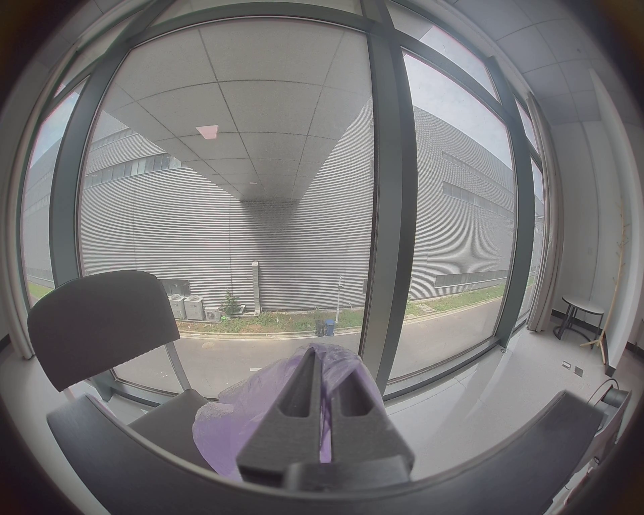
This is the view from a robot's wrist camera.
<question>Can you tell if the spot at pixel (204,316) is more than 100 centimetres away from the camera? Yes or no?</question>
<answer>No</answer>
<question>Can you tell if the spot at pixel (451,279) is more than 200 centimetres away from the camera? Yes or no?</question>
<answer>No</answer>
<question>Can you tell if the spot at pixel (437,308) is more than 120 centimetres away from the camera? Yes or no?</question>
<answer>No</answer>
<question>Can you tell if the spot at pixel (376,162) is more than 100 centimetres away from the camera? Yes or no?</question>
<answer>No</answer>
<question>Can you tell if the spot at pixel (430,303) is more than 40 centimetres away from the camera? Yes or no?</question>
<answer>Yes</answer>
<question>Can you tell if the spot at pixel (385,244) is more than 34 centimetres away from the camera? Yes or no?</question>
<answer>Yes</answer>
